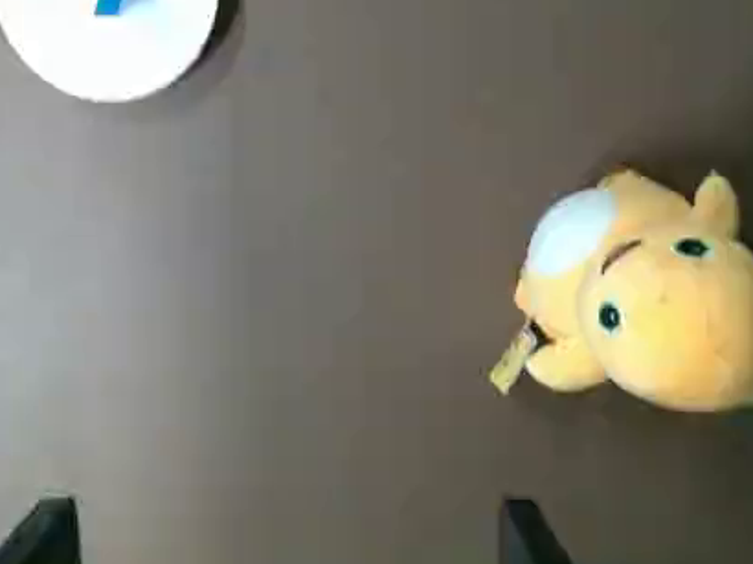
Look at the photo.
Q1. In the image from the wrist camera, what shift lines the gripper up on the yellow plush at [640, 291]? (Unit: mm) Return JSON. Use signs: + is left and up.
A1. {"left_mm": -184, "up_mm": 3}

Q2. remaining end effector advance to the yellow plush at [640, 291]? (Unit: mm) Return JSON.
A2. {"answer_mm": 256}

